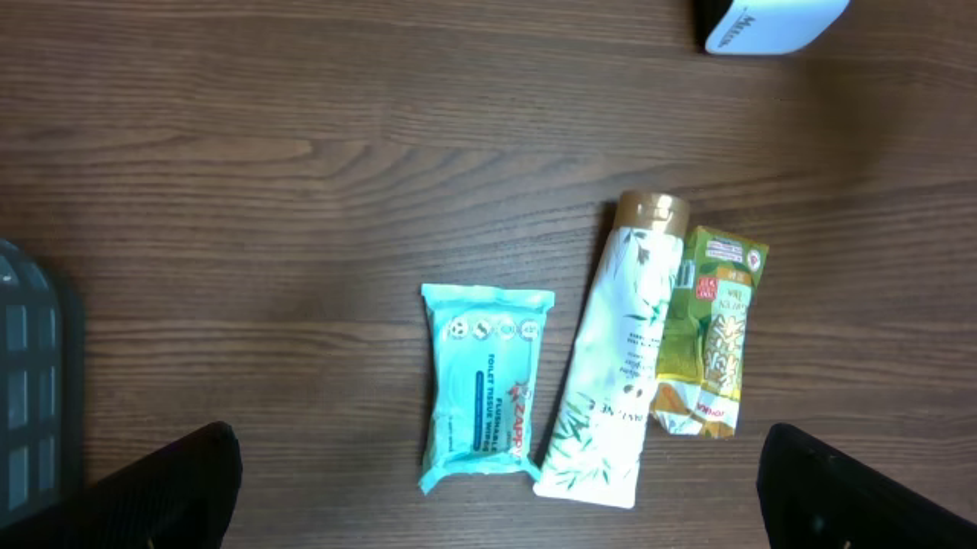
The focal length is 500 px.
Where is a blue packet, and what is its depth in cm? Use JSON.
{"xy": [486, 321], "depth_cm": 31.8}
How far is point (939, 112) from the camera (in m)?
0.412
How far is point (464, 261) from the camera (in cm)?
34.3
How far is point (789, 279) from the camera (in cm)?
37.9
